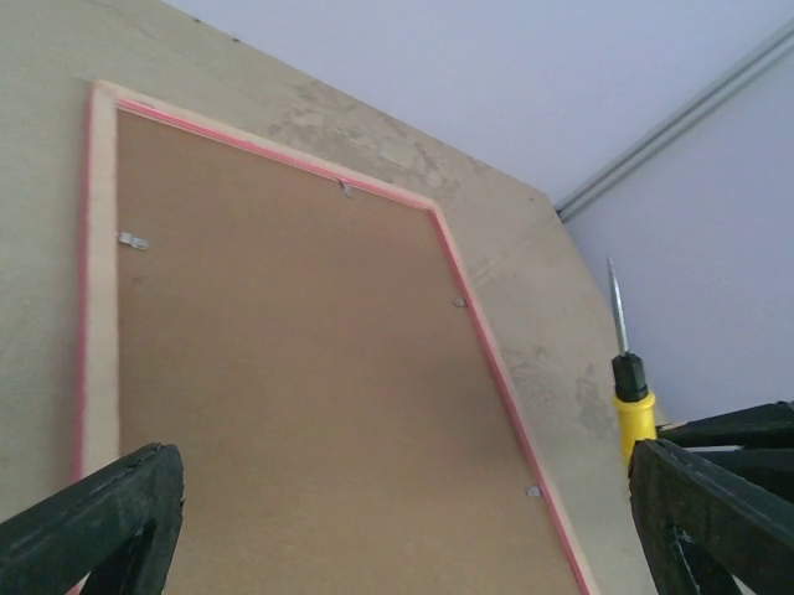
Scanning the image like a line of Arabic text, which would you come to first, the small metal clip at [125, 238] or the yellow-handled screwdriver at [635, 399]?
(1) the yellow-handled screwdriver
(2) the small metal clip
(1)
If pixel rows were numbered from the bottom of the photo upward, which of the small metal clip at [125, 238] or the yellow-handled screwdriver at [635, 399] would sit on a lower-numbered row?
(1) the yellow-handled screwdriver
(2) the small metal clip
(1)
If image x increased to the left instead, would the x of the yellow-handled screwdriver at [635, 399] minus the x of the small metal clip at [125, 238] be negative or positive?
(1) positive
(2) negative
(2)
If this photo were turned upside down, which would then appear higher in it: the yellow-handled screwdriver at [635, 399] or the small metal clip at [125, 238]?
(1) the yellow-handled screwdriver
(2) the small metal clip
(1)
